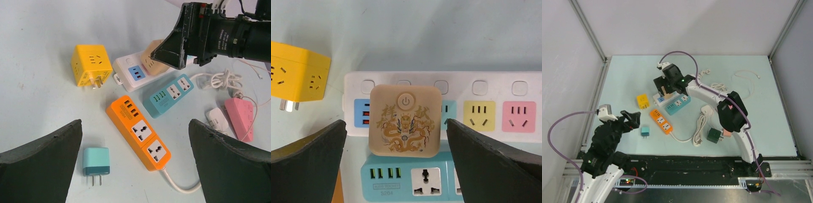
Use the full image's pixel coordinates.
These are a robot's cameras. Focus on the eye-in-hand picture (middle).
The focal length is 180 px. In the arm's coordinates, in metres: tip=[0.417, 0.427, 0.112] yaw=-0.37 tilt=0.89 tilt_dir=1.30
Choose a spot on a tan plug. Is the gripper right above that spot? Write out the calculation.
Tan plug: at (405, 120)
Spot straight below the gripper: (396, 123)
Error right in the picture ≈ 0.009 m
Error up in the picture ≈ 0.002 m
Picture right, in the arm's axes = (cos(yaw), sin(yaw)) = (cos(-0.37), sin(-0.37)) = (0.932, -0.362)
Picture up, in the arm's axes = (-sin(yaw), cos(yaw)) = (0.362, 0.932)
Move = error right × picture right + error up × picture up = 0.009 × (0.932, -0.362) + 0.002 × (0.362, 0.932) = (0.009, -0.001) m
New position = tip + move = (0.417, 0.427) + (0.009, -0.001) = (0.426, 0.426) m
Distance to move = √(0.009² + (-0.001)²) = 0.009 m
Lined up (within 0.02 m)? 0.009 < 0.02, so yes
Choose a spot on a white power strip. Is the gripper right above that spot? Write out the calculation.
White power strip: at (512, 84)
Spot straight below the gripper: (396, 123)
Error right in the picture ≈ 0.119 m
Error up in the picture ≈ 0.036 m
Picture right, in the arm's axes = (cos(yaw), sin(yaw)) = (cos(-0.37), sin(-0.37)) = (0.932, -0.362)
Picture up, in the arm's axes = (-sin(yaw), cos(yaw)) = (0.362, 0.932)
Move = error right × picture right + error up × picture up = 0.119 × (0.932, -0.362) + 0.036 × (0.362, 0.932) = (0.124, -0.010) m
New position = tip + move = (0.417, 0.427) + (0.124, -0.010) = (0.541, 0.417) m
Distance to move = √(0.124² + (-0.010)²) = 0.124 m
Lined up (within 0.02 m)? 0.124 ≥ 0.02, so no
